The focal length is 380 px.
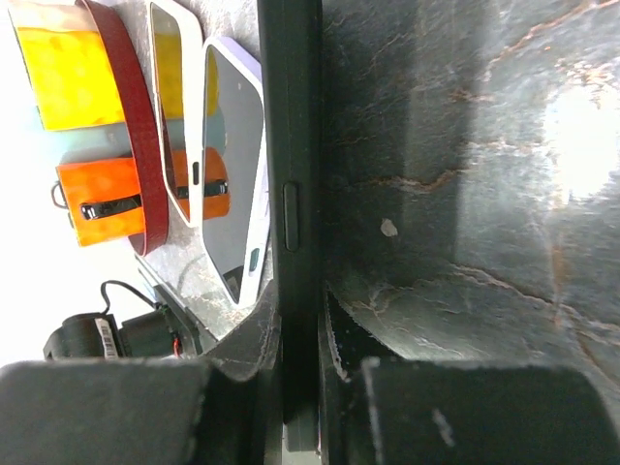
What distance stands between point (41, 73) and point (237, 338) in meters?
0.347

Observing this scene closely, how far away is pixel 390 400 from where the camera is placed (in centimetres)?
3.1

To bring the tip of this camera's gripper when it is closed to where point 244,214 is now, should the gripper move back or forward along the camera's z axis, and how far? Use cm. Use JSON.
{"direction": "forward", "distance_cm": 5.4}

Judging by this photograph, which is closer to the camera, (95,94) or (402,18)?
(402,18)

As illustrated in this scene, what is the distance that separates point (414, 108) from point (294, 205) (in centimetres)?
4.7

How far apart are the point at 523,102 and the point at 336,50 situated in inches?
2.67

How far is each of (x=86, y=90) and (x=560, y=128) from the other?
0.376 m

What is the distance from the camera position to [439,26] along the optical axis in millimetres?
95

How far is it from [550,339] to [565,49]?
0.213 feet

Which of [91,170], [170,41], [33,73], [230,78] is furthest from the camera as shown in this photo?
[91,170]

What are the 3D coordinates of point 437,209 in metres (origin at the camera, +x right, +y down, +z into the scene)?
(0.038, -0.007, 0.110)

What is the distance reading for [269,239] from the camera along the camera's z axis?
0.202 meters

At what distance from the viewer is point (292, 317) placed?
3.98 inches

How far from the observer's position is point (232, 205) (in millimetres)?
214

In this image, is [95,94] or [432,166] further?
[95,94]

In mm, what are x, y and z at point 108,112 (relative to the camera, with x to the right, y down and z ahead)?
(-192, -116, 363)

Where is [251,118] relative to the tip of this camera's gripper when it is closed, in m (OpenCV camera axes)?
(-0.023, -0.072, 0.019)

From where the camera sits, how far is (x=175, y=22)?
0.709 feet

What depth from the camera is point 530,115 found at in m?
0.083

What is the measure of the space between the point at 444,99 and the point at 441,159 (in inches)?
0.62

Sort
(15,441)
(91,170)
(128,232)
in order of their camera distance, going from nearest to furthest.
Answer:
(15,441)
(91,170)
(128,232)

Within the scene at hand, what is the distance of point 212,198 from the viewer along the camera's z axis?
23.9 cm

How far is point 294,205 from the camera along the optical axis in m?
0.093

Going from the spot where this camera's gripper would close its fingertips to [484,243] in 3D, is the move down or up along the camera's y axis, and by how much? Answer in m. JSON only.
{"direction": "up", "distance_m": 0.018}

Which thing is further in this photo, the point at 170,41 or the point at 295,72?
the point at 170,41

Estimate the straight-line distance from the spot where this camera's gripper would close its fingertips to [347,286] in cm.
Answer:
2.1

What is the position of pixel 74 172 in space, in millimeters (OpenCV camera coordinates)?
(-229, -59, 368)
